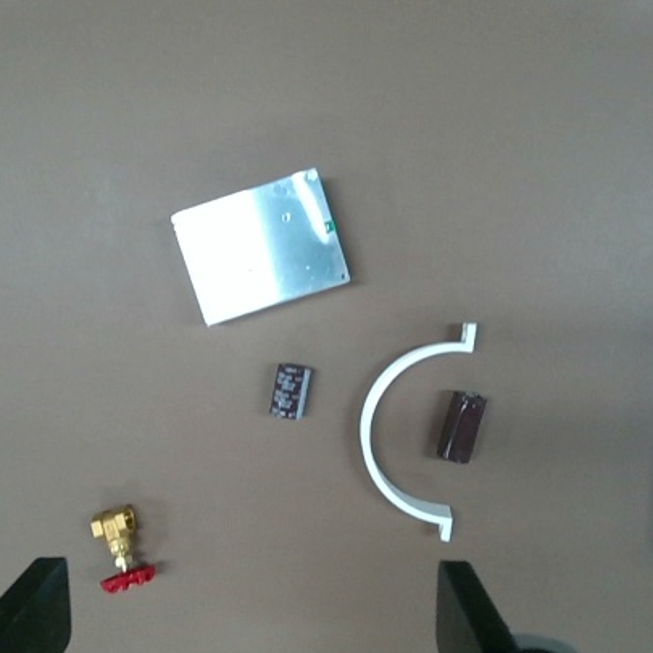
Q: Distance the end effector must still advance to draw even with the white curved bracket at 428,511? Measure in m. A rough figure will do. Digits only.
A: 0.40
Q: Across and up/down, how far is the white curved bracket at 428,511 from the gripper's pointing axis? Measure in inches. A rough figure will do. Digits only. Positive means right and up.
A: (5, -4)
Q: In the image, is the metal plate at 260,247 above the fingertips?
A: yes
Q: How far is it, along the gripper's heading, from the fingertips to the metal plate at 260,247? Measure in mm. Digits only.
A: 379
